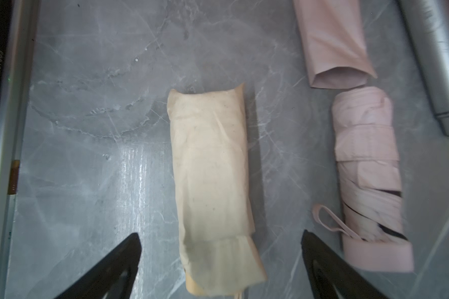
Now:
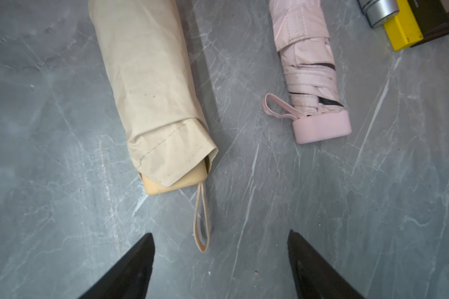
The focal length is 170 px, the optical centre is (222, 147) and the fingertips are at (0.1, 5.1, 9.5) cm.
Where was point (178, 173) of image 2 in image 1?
[223, 288]
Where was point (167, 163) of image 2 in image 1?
[214, 272]
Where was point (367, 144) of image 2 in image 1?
[428, 271]
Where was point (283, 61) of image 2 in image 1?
[342, 170]
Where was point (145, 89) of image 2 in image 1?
[207, 200]
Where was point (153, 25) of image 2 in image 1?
[224, 138]
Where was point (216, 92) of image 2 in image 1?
[266, 185]
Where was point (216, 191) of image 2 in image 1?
[250, 291]
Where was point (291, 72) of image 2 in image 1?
[349, 186]
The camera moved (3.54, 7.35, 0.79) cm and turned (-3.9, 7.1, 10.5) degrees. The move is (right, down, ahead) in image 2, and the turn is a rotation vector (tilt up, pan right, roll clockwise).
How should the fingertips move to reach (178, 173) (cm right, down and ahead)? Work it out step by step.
Same point in image 1: (223, 288)
Lens distortion: small
With the camera's turn undone = (223, 288) rotated by (3.9, -7.1, -10.5) degrees = (226, 269)
Parallax in y = 269 - 173 = 96 px
Pixels from centre = 269 - 147 = 122 px
Depth = (focal length * move down - pixels from centre * move ahead) / parallax = (170 * 7.35 - 122 * 0.79) / 96 = (1249.5 - 96.38) / 96 = 1153.12 / 96 = 12.0 cm
Right of the camera = (x - centre x) * depth / focal length = (178 - 222) * 12.0 / 170 = -3.1 cm
Down from the camera = (y - centre y) * depth / focal length = (173 - 147) * 12.0 / 170 = 1.8 cm
Offset = (right, down, depth) - fingertips = (-3.1, 1.8, 12.0) - (0.1, 5.1, 9.5) = (-3.2, -3.3, 2.5) cm
Would the fingertips close on that exact spot? no
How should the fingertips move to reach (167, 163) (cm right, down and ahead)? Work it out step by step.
Same point in image 1: (214, 272)
Lens distortion: small
With the camera's turn undone = (214, 272) rotated by (3.9, -7.1, -10.5) degrees = (215, 257)
Parallax in y = 257 - 163 = 94 px
Pixels from centre = 257 - 147 = 110 px
Depth = (focal length * move down - pixels from centre * move ahead) / parallax = (170 * 7.35 - 110 * 0.79) / 94 = (1249.5 - 86.9) / 94 = 1162.6 / 94 = 12.4 cm
Right of the camera = (x - centre x) * depth / focal length = (167 - 222) * 12.4 / 170 = -4.0 cm
Down from the camera = (y - centre y) * depth / focal length = (163 - 147) * 12.4 / 170 = 1.2 cm
Offset = (right, down, depth) - fingertips = (-4.0, 1.2, 12.4) - (0.1, 5.1, 9.5) = (-4.1, -3.9, 2.9) cm
Would the fingertips close on that exact spot? no
